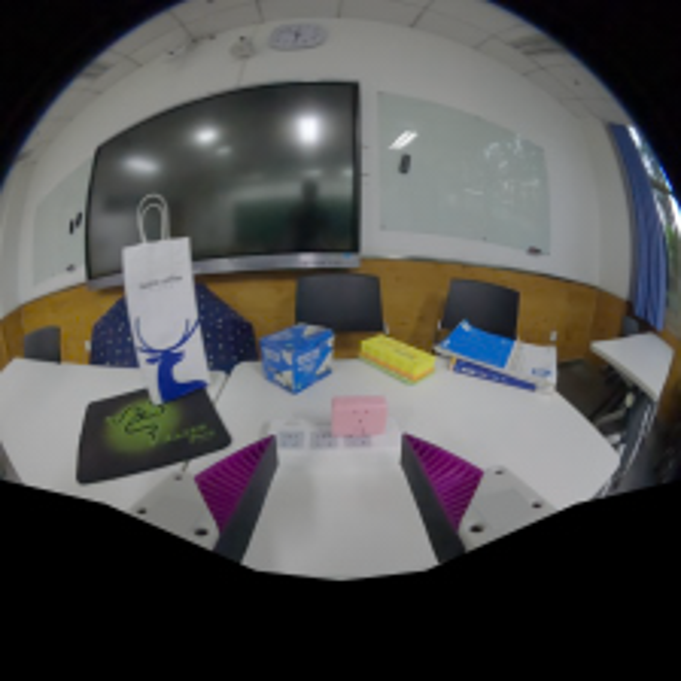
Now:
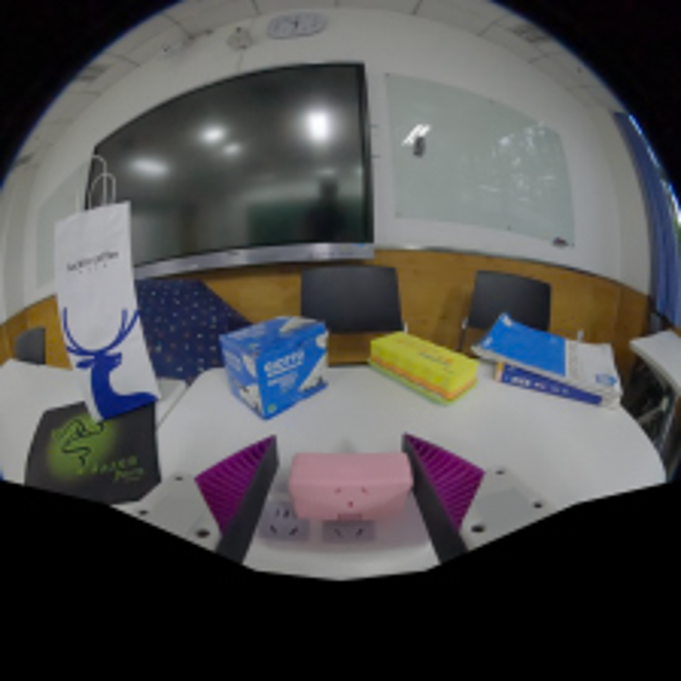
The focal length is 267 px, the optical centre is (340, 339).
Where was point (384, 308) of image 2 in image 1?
[368, 312]
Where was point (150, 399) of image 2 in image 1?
[201, 386]
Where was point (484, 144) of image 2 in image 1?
[466, 161]
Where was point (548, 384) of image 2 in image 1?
[490, 374]
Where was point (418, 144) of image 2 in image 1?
[404, 162]
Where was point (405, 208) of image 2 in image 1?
[389, 221]
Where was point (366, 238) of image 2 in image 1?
[353, 248]
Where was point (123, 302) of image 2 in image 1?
[186, 313]
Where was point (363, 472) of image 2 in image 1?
[366, 403]
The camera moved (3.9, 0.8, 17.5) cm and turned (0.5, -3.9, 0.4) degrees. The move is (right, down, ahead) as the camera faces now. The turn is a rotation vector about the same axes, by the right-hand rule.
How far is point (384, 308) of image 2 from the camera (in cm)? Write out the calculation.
In image 1: (368, 312)
Lens distortion: small
Corrected for the turn = (368, 312) rotated by (-0.5, 3.9, -0.4) degrees = (386, 314)
Shift in y = 314 - 308 = 6 px, too small to triangulate
Depth ≈ 112.3 cm
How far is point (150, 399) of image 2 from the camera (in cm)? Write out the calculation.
In image 1: (201, 386)
Lens distortion: too large to triangulate
Depth ≈ 30.1 cm
